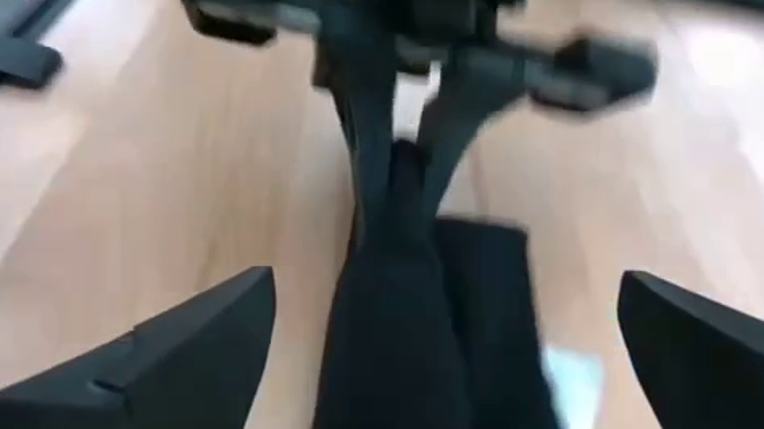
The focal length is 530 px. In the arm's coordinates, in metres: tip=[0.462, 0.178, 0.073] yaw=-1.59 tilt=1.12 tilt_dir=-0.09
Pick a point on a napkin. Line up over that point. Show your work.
Napkin: pixel (416, 341)
Going straight down, the gripper lands at: (407, 397)
Error right in the image: about 0.003 m
Error up in the image: about 0.018 m
Image right, in the arm's axes = (cos(yaw), sin(yaw)) = (cos(-1.59), sin(-1.59)) = (-0.019, -1.000)
Image up, in the arm's axes = (-sin(yaw), cos(yaw)) = (1.000, -0.019)
Move = error right * image right + error up * image up = 0.003 * (-0.019, -1.000) + 0.018 * (1.000, -0.019) = (0.018, -0.003) m
Goal = tip + move = (0.462, 0.178) + (0.018, -0.003) = (0.480, 0.175) m
Length of the move = sqrt(0.018^2 + (-0.003)^2) = 0.018 m
Lined up to begin with (within 0.02 m)? 0.018 < 0.02, so yes
